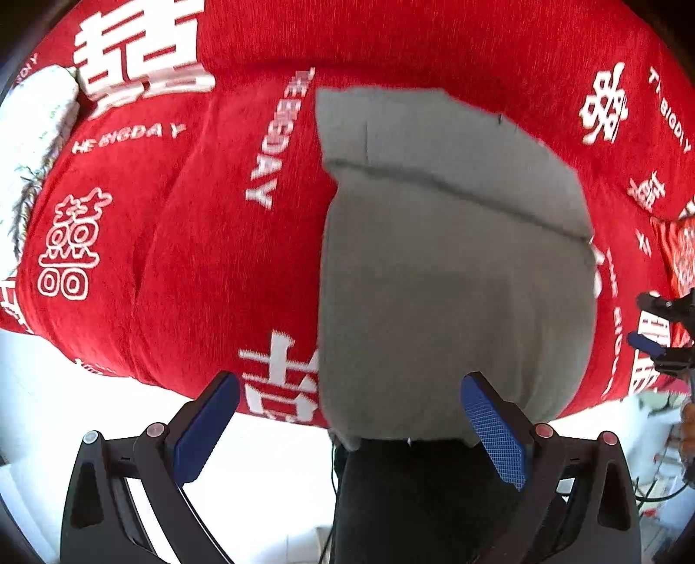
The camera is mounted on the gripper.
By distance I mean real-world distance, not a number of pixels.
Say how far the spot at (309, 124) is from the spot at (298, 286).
Close to 22.1 cm.
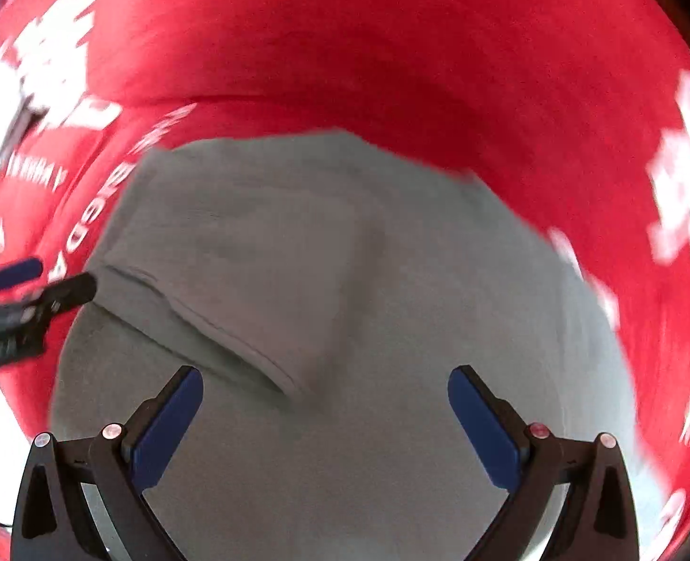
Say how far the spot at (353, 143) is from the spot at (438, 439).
Close to 22.3 cm.
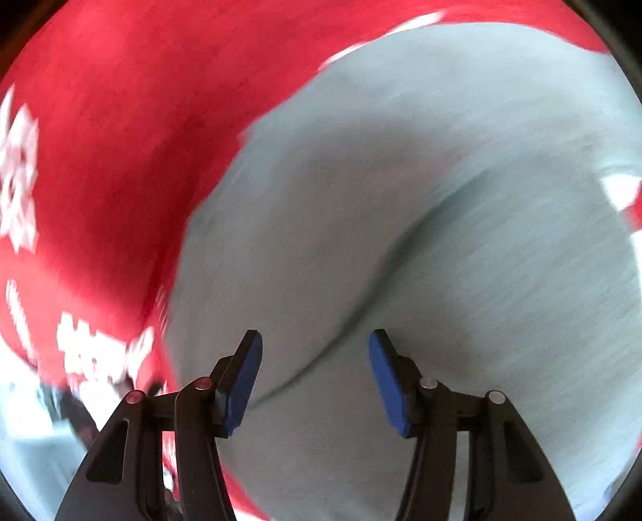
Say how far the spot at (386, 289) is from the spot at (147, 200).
Close to 23.5 cm.
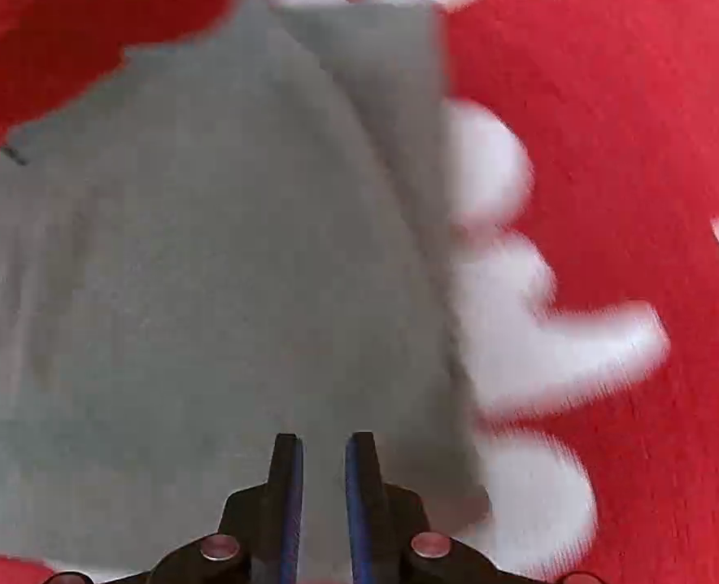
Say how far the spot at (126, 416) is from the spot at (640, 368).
Close to 22.1 cm.
